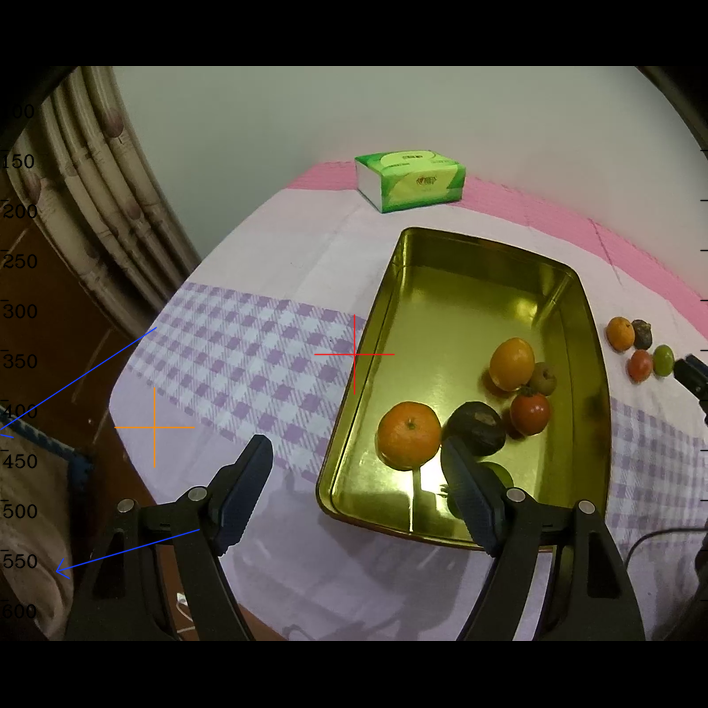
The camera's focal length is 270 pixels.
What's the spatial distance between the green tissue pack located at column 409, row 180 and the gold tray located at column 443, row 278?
Roughly 15.5 cm

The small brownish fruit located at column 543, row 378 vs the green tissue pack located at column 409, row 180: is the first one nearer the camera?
Yes

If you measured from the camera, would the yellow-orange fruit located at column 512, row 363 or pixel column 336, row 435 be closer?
Pixel column 336, row 435

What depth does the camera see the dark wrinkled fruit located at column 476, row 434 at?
Roughly 14.8 cm

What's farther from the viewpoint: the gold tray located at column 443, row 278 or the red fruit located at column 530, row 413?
The gold tray

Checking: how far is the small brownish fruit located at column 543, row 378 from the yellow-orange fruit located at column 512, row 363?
Roughly 3.3 cm

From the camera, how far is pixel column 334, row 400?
Roughly 19.7 cm

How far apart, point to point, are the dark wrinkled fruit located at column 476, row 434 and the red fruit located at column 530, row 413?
Roughly 4.3 cm

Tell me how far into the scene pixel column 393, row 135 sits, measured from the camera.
Roughly 36.5 cm

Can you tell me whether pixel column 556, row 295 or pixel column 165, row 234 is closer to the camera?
Pixel column 556, row 295

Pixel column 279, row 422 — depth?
Roughly 19.3 cm

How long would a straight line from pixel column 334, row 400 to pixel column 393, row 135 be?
Roughly 48.3 cm

